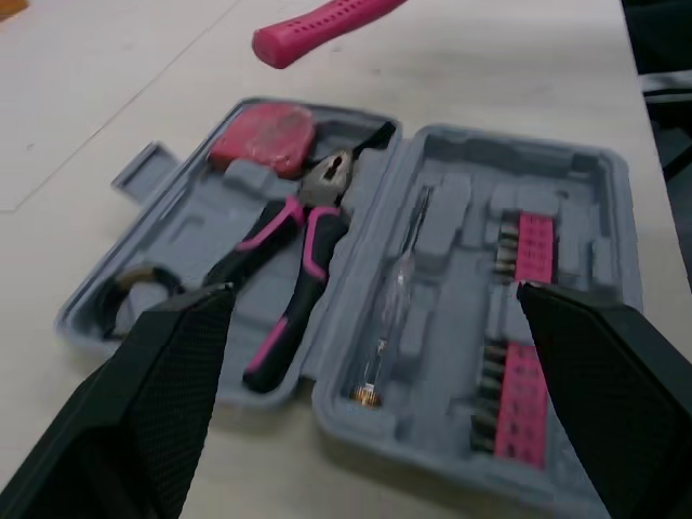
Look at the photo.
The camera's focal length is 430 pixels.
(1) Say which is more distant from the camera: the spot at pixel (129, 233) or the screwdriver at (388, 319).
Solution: the spot at pixel (129, 233)
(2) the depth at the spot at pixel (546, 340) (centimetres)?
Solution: 9.0 cm
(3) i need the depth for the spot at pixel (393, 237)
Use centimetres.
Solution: 20.9 cm
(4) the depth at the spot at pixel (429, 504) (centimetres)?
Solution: 15.2 cm
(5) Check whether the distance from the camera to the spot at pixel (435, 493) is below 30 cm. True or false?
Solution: true
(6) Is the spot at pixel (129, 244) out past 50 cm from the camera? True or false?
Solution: false
